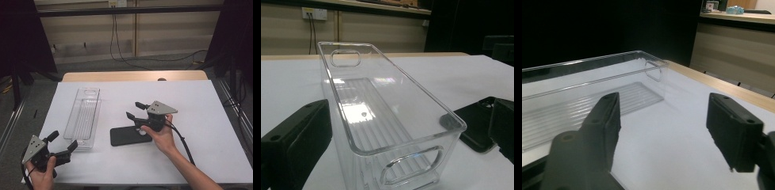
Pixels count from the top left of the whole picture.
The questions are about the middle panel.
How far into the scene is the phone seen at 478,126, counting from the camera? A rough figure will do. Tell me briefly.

Looks like 25 cm.

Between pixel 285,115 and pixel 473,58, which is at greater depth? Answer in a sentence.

I think pixel 473,58.

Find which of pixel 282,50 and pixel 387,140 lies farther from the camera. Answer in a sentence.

Pixel 282,50 is more distant.

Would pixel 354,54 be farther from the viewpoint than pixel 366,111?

yes

